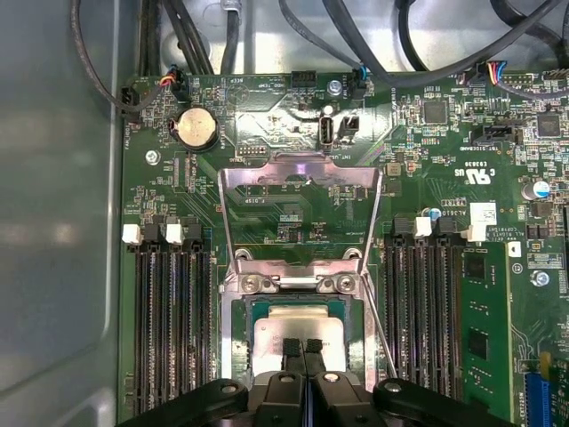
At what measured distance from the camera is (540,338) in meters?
0.17

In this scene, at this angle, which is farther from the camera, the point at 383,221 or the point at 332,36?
the point at 332,36

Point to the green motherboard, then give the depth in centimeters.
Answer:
(293, 107), 18.3 centimeters

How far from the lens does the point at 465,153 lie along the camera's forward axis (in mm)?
180

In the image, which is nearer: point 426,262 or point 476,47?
point 426,262

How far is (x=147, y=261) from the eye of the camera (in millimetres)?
175

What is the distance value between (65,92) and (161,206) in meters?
0.07

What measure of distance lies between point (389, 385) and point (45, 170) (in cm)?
14.1

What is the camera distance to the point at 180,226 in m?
0.16

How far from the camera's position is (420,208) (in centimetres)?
17.8

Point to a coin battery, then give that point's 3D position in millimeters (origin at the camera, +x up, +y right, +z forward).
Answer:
(194, 129), at (44, -44, 177)

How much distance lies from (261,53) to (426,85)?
9.2cm

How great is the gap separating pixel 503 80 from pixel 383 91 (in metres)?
0.06

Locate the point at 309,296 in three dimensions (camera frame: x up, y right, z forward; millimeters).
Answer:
(-38, 13, 171)

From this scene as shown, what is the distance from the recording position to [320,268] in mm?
173

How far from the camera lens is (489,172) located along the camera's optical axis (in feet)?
0.59

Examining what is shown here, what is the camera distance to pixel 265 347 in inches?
6.45

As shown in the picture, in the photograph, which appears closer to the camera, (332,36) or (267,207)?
(267,207)

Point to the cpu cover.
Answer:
(300, 168)

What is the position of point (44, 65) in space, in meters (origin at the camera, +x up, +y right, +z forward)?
(0.056, -0.088, 0.128)
